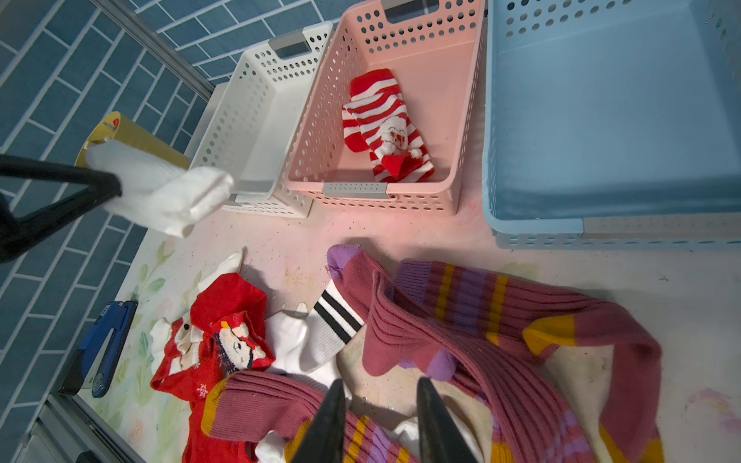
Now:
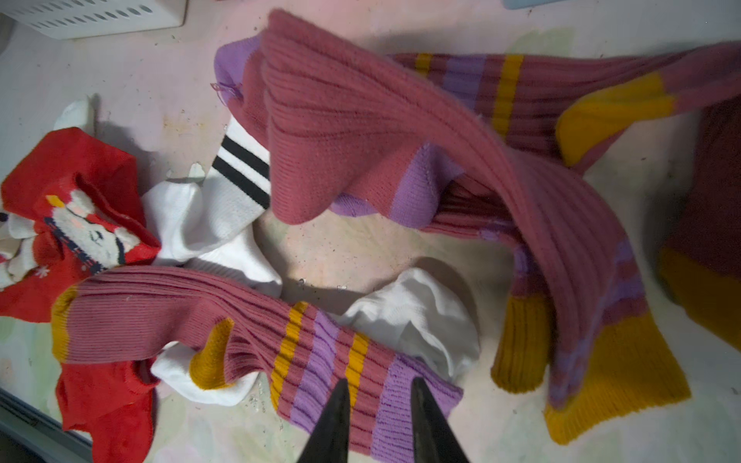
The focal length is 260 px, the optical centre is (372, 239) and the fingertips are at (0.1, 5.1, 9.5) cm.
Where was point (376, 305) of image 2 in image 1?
[414, 427]
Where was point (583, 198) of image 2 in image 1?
[534, 386]
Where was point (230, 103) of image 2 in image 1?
[335, 280]
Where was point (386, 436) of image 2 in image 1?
out of view
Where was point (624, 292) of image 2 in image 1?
[575, 447]
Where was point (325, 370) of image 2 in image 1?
out of view
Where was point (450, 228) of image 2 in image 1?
[461, 387]
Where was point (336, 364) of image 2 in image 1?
out of view
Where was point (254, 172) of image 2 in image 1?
[341, 318]
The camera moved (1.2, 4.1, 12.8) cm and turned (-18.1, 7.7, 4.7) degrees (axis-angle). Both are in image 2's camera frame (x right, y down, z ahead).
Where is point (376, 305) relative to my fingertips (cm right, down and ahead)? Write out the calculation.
In image 1: (414, 427)
Lens distortion: small, but non-square pixels can throw off triangulation
Estimated depth ≈ 16.1 cm
Right of the camera ≈ 0.2 cm
Down from the camera ≈ 3.8 cm
Offset = (right, down, depth) - fingertips = (0.2, 3.8, 16.1) - (0.1, 5.1, 9.5) = (0.1, -1.3, 6.6) cm
Is that point where the fingertips would close? no
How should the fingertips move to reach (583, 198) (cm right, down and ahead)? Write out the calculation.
In image 1: (534, 386)
Lens distortion: small
Corrected for the turn = (534, 386) rotated by (18.1, -7.7, -4.7) degrees = (482, 276)
Shift in x = 482 - 583 = -101 px
Pixels from centre = 482 - 372 = 110 px
Depth = (focal length · move right - pixels from centre · move ahead) / shift = (260 · 1.2 - 110 · 12.8) / (-101) = (312 - 1408) / (-101) = -1096 / (-101) = 10.9 cm
Right of the camera = (x - centre x) · depth / focal length = (583 - 372) · 10.9 / 260 = 8.8 cm
Down from the camera = (y - centre y) · depth / focal length = (198 - 239) · 10.9 / 260 = -1.7 cm
Offset = (right, down, depth) - fingertips = (8.8, -1.7, 10.9) - (0.1, 5.1, 9.5) = (8.7, -6.8, 1.4) cm
Is that point where the fingertips would close? no
